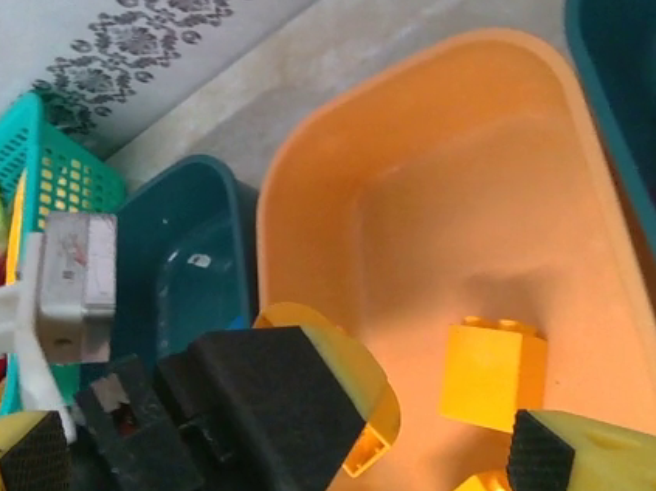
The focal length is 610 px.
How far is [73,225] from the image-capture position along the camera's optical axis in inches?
8.21

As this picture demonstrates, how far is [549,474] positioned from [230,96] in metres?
0.417

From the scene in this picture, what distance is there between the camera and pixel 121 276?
1.432ft

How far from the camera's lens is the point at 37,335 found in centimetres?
19.2

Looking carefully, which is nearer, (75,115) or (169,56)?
(169,56)

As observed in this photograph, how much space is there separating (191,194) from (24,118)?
0.617ft

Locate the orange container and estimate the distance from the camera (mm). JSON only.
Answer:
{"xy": [442, 189], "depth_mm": 320}

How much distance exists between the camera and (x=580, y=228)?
27.3 centimetres

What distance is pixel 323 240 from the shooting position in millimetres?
334

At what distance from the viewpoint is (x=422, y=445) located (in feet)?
0.979

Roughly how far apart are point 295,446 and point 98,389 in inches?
2.21

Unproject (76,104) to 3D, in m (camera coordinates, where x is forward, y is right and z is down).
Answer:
(0.495, -0.212, -0.119)

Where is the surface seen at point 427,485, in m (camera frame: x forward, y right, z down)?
(0.292, 0.046, 0.111)

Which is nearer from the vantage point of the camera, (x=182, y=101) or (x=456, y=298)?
(x=456, y=298)

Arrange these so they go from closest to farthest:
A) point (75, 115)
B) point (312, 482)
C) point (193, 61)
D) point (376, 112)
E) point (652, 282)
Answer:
point (312, 482), point (652, 282), point (376, 112), point (193, 61), point (75, 115)

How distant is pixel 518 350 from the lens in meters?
0.246

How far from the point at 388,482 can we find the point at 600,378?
0.112 metres

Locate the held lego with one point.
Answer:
[372, 431]

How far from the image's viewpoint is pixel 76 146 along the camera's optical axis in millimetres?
486
